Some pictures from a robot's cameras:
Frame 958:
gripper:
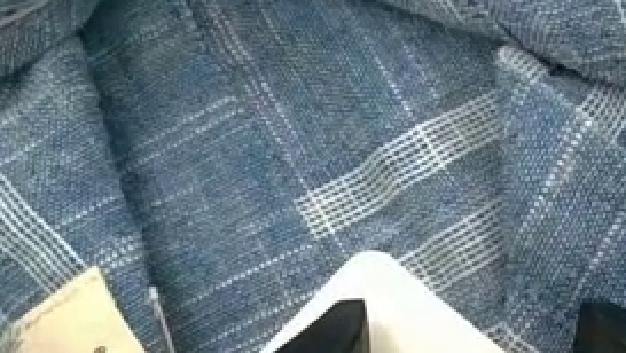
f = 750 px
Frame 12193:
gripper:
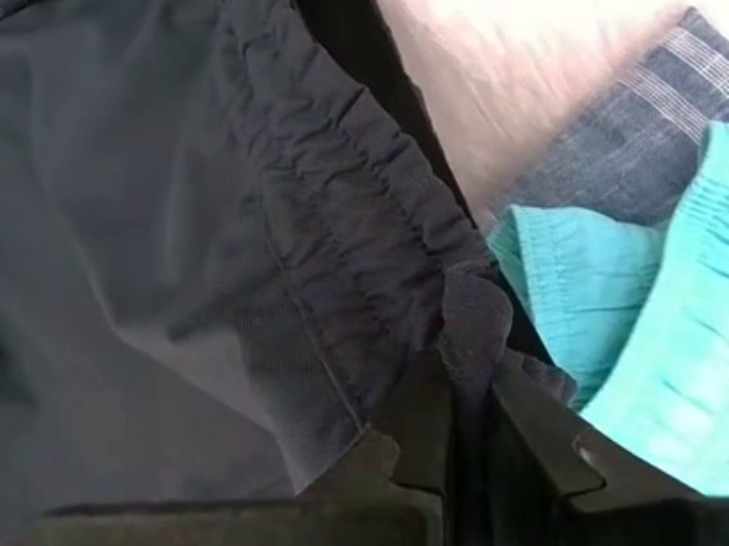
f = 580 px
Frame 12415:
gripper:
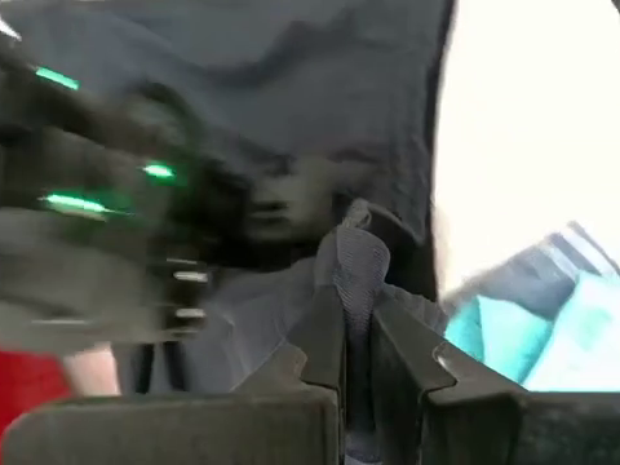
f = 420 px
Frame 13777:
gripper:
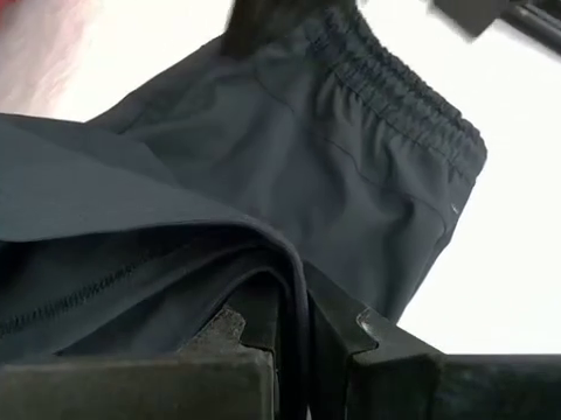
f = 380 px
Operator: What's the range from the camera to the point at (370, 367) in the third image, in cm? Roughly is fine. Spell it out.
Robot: Nine centimetres
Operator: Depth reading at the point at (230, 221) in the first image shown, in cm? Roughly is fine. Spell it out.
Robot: Twelve centimetres
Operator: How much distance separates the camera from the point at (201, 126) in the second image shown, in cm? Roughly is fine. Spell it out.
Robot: Twenty-four centimetres
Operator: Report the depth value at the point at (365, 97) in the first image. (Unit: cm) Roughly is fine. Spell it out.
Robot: Twelve centimetres
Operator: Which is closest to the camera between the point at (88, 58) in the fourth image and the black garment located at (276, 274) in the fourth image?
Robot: The black garment located at (276, 274) in the fourth image
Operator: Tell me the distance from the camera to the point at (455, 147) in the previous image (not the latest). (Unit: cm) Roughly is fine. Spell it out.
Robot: Thirty-two centimetres
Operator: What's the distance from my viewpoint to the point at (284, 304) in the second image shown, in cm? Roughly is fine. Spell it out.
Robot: Twenty-two centimetres
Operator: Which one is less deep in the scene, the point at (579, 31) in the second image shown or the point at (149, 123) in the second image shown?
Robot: The point at (579, 31) in the second image shown
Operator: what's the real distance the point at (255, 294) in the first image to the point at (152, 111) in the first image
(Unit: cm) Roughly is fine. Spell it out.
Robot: Four centimetres
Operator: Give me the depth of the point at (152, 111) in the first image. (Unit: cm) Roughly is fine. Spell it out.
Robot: Thirteen centimetres
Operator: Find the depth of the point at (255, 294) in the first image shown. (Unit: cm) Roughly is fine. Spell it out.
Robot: Twelve centimetres
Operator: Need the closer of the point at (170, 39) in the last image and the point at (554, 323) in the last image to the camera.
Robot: The point at (170, 39) in the last image
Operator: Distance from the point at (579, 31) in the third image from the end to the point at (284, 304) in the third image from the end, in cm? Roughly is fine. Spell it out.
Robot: Fifteen centimetres
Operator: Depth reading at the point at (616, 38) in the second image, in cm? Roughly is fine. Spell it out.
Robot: Twenty centimetres
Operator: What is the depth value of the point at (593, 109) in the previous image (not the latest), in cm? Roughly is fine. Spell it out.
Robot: Twenty-eight centimetres
